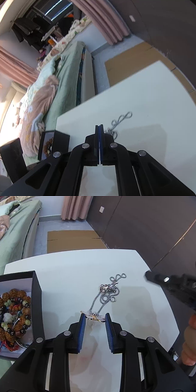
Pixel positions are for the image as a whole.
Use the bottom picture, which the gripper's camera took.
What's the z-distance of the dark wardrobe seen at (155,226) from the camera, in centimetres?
46 centimetres
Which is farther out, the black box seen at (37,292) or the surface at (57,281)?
the surface at (57,281)
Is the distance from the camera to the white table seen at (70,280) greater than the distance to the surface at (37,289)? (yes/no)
yes
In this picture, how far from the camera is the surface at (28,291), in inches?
5 inches
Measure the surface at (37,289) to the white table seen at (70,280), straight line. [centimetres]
8 centimetres
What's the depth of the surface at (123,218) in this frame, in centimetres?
68 centimetres
